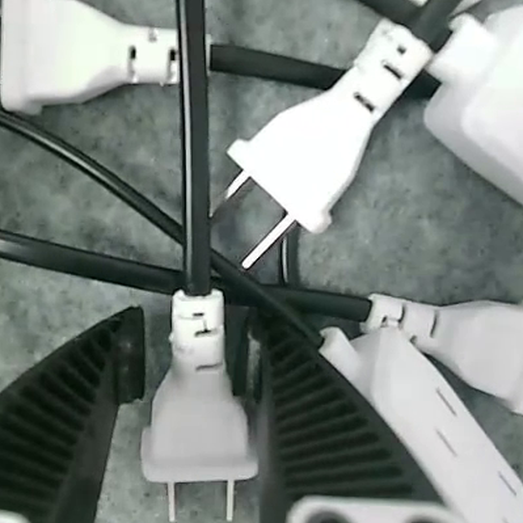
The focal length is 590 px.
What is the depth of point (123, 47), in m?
0.110
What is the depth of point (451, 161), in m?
0.130
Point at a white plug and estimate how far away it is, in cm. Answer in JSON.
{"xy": [194, 422], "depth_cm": 10.9}
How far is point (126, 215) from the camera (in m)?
0.125
